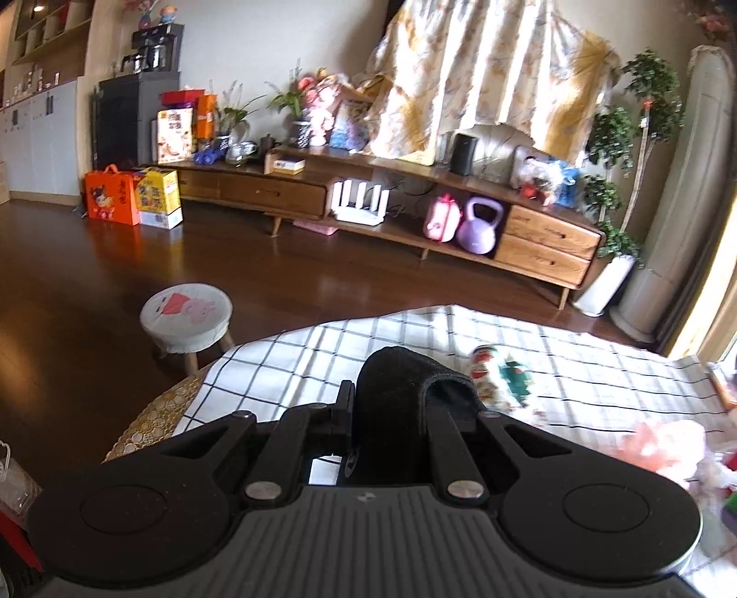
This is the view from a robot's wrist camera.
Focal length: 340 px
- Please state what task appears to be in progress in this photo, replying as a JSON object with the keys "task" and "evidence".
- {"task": "unclear", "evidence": "The gripper is not visibly holding anything, and no manipulation is plainly under way."}
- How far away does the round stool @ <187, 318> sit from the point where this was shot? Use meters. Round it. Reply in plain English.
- Looks like 0.9 m.
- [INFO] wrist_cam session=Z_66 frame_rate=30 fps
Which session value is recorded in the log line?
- Z_66
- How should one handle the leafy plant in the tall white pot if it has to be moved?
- Hold it by the pot and keep it steady, rather than pulling on its stem or leaves.
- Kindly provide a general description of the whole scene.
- The photo shows a room with a dark, glossy wooden floor, and black gripper hardware fills the lower foreground. Behind it are a surface with a checked covering and a small round seat. A long, low wooden cabinet holding plants and assorted items stands along the far wall, beneath a patterned curtain.
